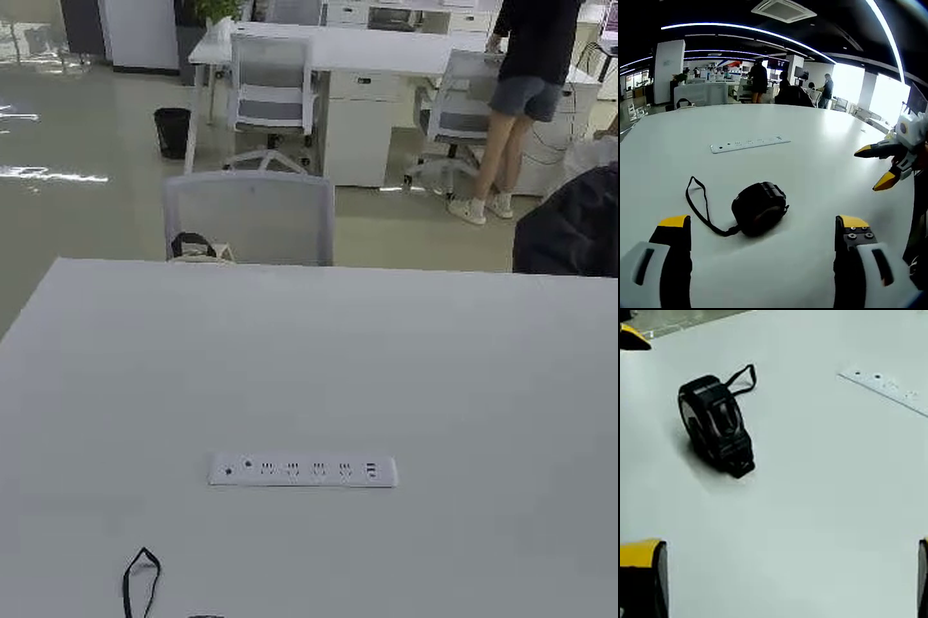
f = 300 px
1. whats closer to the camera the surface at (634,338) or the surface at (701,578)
the surface at (701,578)
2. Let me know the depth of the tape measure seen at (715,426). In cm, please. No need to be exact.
28 centimeters
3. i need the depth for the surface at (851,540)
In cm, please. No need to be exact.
25 centimeters
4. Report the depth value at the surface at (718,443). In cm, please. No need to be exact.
29 centimeters
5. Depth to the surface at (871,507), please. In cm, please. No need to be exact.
27 centimeters
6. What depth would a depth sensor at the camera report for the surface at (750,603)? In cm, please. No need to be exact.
21 centimeters
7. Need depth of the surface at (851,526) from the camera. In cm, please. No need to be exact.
26 centimeters
